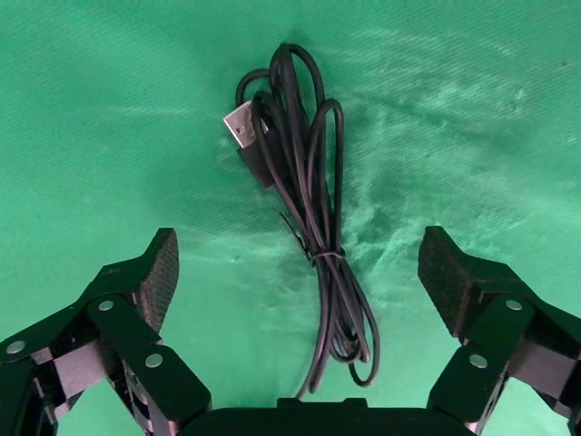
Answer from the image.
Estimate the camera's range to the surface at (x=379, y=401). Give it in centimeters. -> ~20.8 cm
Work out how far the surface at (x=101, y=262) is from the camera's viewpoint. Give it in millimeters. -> ~171 mm
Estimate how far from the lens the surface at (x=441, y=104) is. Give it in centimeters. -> ~15.3 cm
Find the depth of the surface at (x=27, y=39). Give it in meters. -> ~0.136 m
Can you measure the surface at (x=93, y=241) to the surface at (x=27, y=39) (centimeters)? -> ~8.0 cm
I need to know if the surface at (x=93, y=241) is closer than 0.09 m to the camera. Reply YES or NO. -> NO
